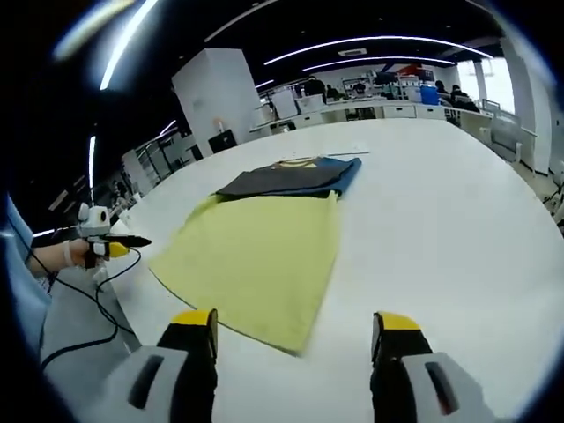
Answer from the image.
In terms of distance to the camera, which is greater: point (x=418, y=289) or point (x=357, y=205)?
Point (x=357, y=205).
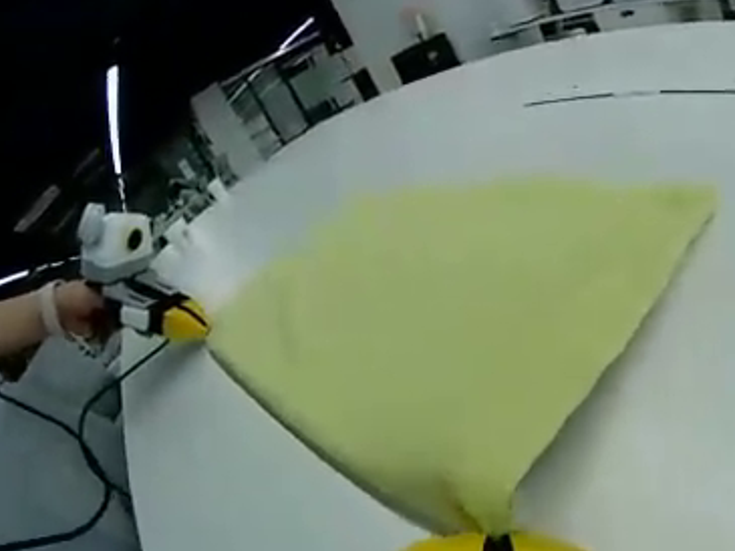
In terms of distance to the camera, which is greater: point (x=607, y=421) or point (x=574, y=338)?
Point (x=574, y=338).
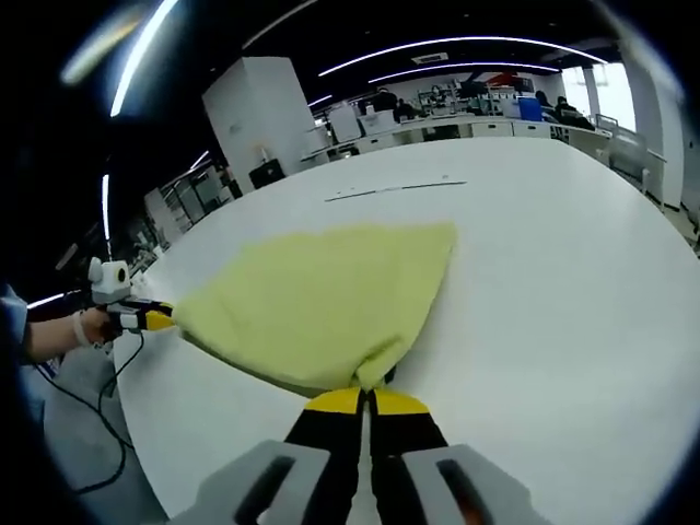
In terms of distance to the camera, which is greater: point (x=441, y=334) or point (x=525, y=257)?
Point (x=525, y=257).
